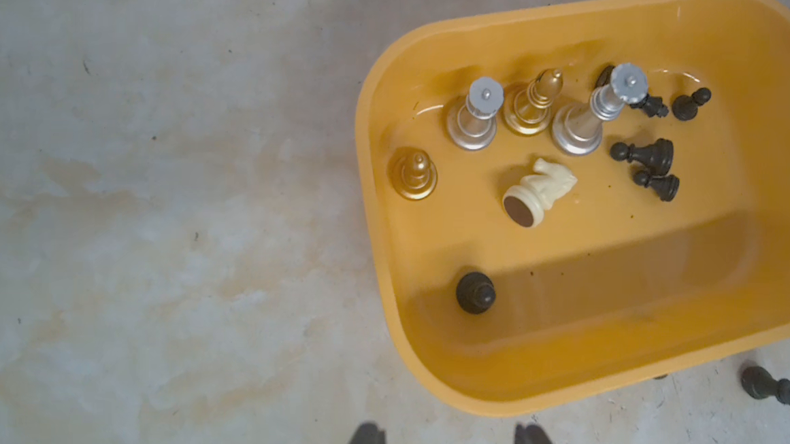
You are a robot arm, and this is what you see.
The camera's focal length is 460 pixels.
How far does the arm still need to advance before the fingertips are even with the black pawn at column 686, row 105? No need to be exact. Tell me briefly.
Estimated 21 cm.
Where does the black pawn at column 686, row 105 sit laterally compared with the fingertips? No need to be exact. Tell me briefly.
My estimate is 16 cm to the right.
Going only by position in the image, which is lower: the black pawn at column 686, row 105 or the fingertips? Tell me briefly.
The fingertips are lower in the image.
